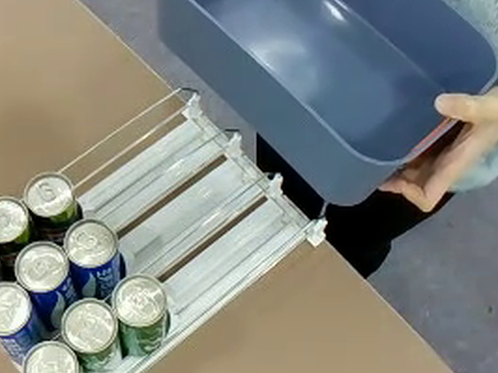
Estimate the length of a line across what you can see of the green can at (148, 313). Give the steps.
Actual span ~ 4.5 cm
Endpoints: (119, 319), (167, 310)
Span in the image = sqrt((167 - 119)**2 + (319 - 310)**2) = 49 px
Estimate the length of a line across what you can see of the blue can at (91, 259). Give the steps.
Actual span ~ 5.0 cm
Endpoints: (69, 266), (119, 252)
Span in the image = sqrt((119 - 69)**2 + (266 - 252)**2) = 52 px
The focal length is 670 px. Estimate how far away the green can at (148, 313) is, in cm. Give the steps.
Depth = focal length * actual span / span in the image = 670 * 4.5 / 49 = 61.5 cm
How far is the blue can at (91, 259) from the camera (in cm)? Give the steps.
Depth = focal length * actual span / span in the image = 670 * 5.0 / 52 = 64.4 cm
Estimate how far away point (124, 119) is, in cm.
86.4
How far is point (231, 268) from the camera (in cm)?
78.2
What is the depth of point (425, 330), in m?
1.729
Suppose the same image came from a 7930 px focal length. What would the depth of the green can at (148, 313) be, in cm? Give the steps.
Depth = focal length * actual span / span in the image = 7930 * 4.5 / 49 = 728.3 cm
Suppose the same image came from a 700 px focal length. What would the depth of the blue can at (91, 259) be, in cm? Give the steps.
Depth = focal length * actual span / span in the image = 700 * 5.0 / 52 = 67.3 cm
